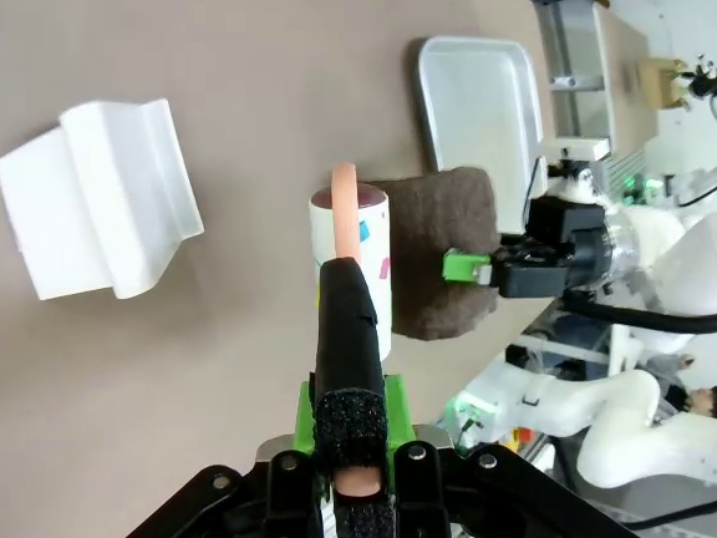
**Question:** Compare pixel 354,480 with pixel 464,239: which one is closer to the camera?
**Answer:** pixel 354,480

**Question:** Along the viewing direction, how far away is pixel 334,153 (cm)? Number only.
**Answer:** 43.2

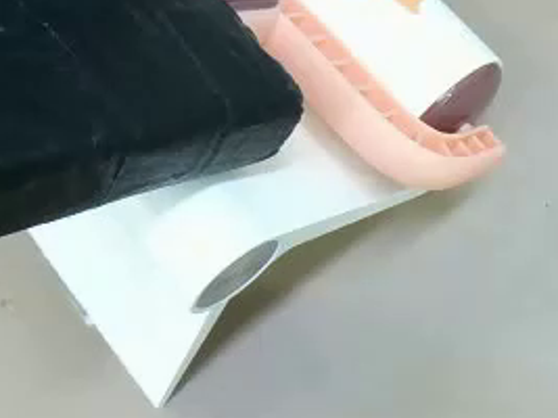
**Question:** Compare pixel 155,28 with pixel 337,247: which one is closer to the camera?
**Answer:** pixel 155,28

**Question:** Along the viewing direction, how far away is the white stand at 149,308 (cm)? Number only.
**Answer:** 21.1

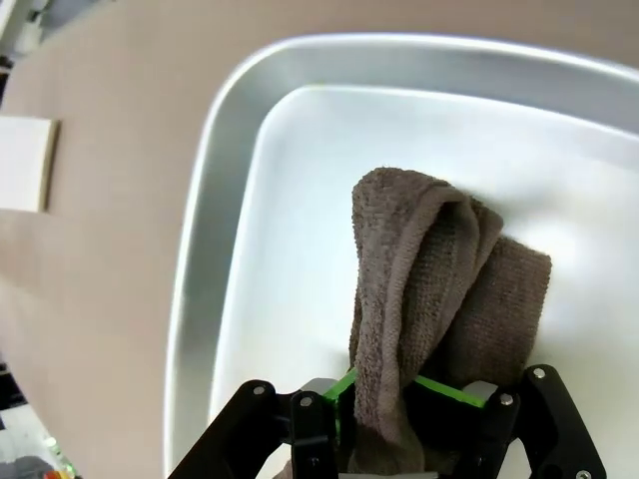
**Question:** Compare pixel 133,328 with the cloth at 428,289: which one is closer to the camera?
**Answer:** cloth at 428,289

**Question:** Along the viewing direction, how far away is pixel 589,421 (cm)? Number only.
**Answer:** 11.1

